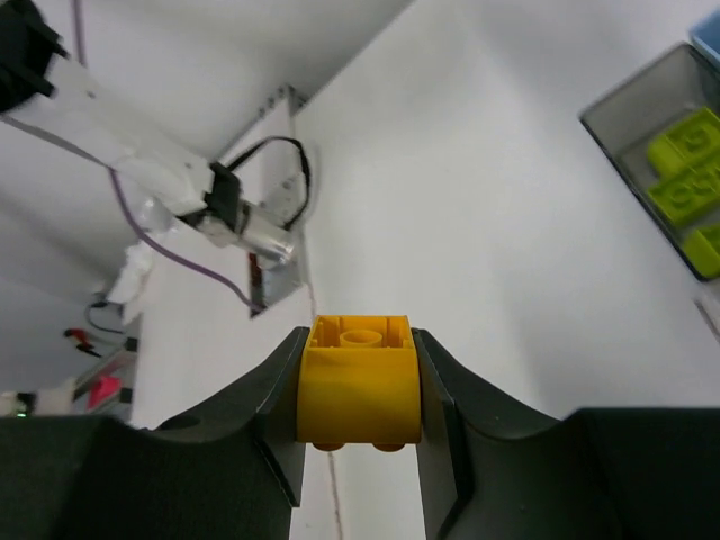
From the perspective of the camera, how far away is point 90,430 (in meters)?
0.04

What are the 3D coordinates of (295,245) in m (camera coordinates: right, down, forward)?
(-0.105, -0.043, 0.639)

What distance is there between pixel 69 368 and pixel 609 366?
77.28 inches

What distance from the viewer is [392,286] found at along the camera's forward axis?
1.657ft

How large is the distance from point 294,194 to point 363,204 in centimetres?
15.2

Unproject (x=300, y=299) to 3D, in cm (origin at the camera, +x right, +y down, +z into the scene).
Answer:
(-9.1, 3.3, 60.2)

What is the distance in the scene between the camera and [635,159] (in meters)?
0.36

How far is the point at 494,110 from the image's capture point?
481 millimetres

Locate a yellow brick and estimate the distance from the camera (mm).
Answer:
(360, 383), 112 mm

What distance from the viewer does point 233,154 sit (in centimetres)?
87.7

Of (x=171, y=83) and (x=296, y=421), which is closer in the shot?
(x=296, y=421)

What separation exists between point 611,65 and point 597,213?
0.15 metres

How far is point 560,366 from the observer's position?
1.171 ft

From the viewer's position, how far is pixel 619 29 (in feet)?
1.35

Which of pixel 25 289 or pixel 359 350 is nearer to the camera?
pixel 359 350

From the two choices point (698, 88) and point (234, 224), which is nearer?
point (698, 88)

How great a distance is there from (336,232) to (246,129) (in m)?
0.46

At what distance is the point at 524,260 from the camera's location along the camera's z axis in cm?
40.5
